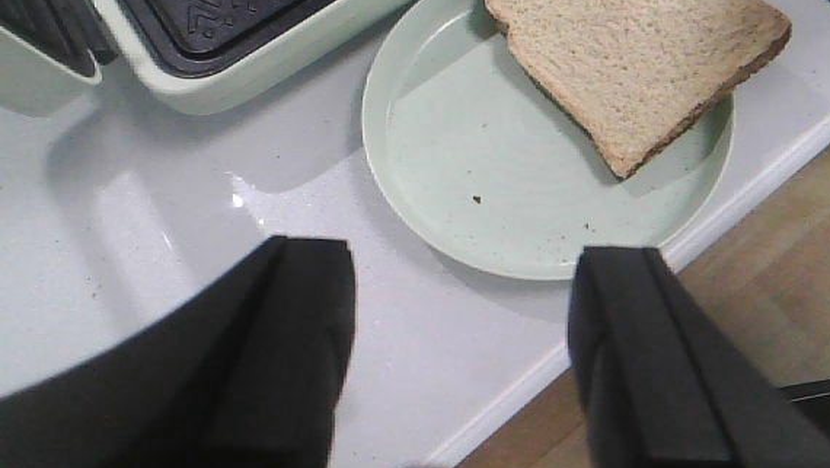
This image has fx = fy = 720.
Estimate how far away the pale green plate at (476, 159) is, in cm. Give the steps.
Actual size ≈ 17.8 cm
Opposite edges: (375, 57), (680, 228)
Size in pixels = √((680 - 375)² + (228 - 57)²) = 350 px
Depth = focal length · actual size / size in pixels = 720 · 17.8 / 350 = 36.6 cm
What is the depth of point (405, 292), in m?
0.346
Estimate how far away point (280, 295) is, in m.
0.099
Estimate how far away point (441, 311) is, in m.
0.340
